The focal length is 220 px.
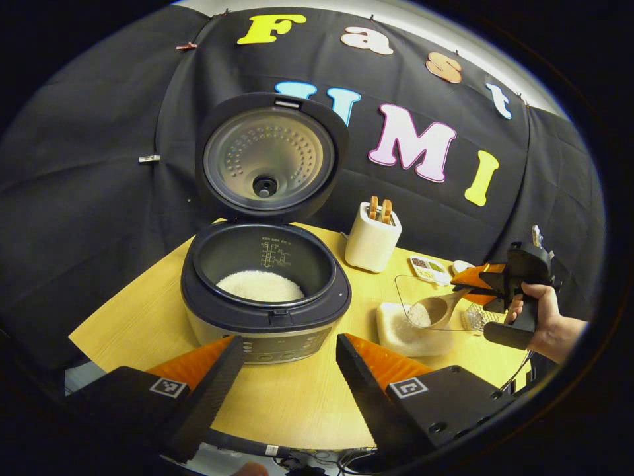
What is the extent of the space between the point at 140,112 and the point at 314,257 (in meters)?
0.92

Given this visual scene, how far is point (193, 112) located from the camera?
64.0 cm

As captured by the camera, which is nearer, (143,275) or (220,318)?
(220,318)

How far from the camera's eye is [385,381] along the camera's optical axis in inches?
3.11

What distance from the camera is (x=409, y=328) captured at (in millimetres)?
357

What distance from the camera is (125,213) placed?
0.58m

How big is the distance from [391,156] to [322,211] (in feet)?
1.25

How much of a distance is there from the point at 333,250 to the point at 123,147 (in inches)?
35.60

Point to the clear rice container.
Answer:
(414, 332)

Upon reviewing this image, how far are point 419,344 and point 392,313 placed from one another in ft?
0.33

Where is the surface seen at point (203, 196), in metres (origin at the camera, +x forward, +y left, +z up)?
(0.311, 0.189, 0.082)

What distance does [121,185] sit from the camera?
0.52m

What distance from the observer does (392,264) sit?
682mm

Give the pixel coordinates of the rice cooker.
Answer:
[264,301]

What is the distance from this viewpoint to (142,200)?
0.66 metres

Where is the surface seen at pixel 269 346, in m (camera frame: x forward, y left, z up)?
(0.210, 0.052, -0.143)

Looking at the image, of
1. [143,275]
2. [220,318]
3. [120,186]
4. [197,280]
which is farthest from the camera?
[120,186]

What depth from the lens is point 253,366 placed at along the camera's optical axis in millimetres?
258

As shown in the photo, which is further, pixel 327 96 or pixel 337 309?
pixel 327 96
